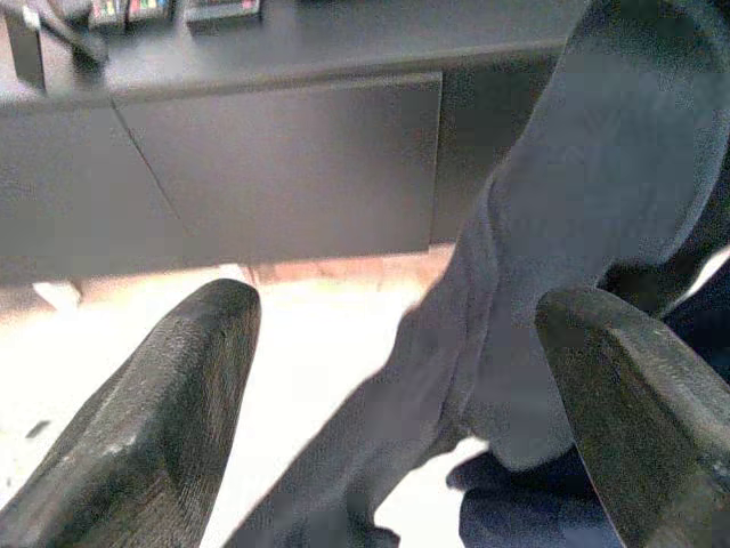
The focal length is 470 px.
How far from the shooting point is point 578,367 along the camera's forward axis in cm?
8.3

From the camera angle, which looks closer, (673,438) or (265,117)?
(673,438)

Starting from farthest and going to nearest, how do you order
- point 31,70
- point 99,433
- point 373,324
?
1. point 373,324
2. point 31,70
3. point 99,433

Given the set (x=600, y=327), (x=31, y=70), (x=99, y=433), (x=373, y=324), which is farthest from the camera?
(x=373, y=324)

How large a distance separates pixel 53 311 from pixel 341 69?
837mm

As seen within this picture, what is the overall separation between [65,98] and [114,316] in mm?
563

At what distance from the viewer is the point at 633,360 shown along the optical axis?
68 mm

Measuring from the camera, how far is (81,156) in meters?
0.537

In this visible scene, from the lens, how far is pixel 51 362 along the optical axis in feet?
2.885

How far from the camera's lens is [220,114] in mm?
500

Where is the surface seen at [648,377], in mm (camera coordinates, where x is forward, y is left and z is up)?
(65, -40, -15)

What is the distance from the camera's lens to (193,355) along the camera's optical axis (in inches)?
2.61

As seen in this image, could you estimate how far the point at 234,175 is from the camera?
0.577m

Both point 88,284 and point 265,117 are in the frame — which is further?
point 88,284

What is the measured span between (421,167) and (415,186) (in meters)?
0.036

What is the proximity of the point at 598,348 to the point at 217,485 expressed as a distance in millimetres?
65

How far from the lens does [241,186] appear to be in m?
0.596

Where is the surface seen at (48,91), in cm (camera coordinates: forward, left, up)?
(47.2, 33.2, 18.4)

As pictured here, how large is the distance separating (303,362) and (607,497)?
31.04 inches

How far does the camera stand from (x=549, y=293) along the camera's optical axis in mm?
98

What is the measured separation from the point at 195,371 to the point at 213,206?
597mm

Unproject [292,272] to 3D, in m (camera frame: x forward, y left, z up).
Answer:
(0.940, 0.158, -0.004)
